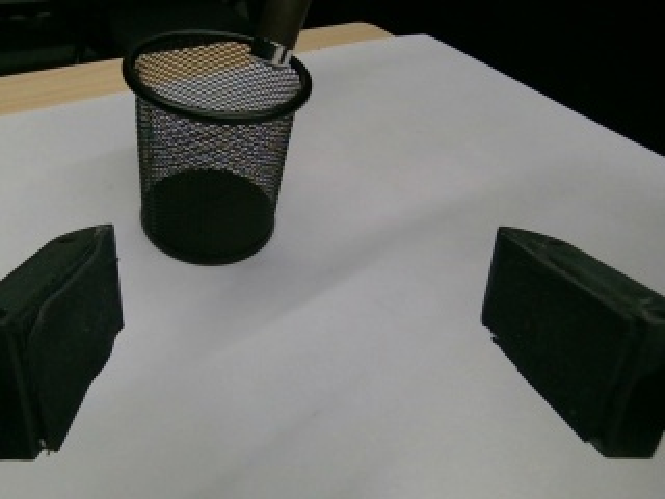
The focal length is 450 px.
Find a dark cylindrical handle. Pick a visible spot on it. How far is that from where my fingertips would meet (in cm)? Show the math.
Where the fingertips would meet: pixel (315, 275), depth ≈ 11.2 cm
Dark cylindrical handle: pixel (281, 21), depth ≈ 19.2 cm
Forward = object depth - fingertip depth = 19.2 - 11.2 = 8.0 cm
Right of the fingertips ≈ -0.7 cm
Down from the fingertips ≈ -10.4 cm
Total distance = sqrt(forward^2 + right^2 + down^2) = sqrt(8.0^2 + (-0.7)^2 + (-10.4)^2) = 13.1 cm
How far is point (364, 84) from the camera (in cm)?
44.9
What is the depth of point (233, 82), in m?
0.256
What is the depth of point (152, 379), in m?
0.205
